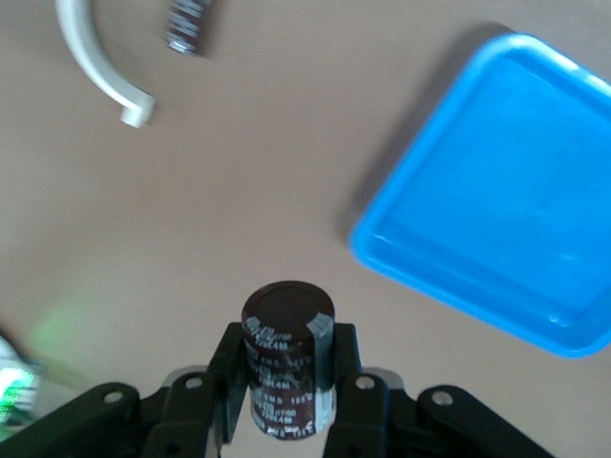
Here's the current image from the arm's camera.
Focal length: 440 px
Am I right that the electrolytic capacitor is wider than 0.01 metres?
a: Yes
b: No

a

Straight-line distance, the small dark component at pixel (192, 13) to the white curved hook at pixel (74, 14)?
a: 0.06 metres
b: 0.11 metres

b

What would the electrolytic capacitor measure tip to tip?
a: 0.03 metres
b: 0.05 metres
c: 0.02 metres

b

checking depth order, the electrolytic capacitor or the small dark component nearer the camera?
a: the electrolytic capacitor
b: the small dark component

a

